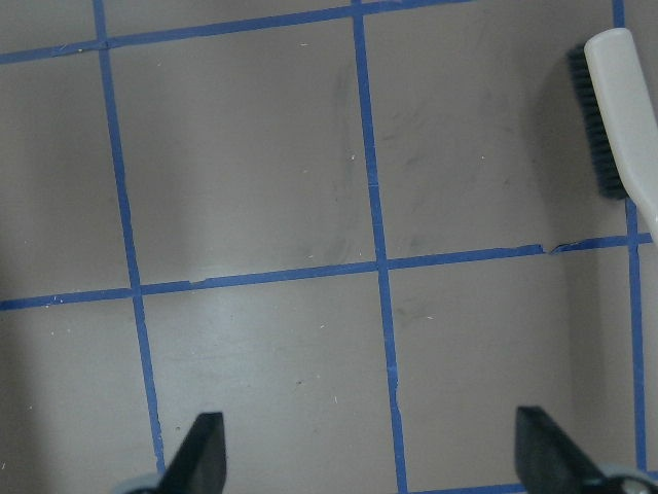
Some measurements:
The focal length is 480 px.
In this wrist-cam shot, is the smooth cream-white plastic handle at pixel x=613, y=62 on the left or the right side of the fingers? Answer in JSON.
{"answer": "right"}

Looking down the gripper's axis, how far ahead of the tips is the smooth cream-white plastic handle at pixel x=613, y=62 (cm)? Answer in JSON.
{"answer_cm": 25.2}

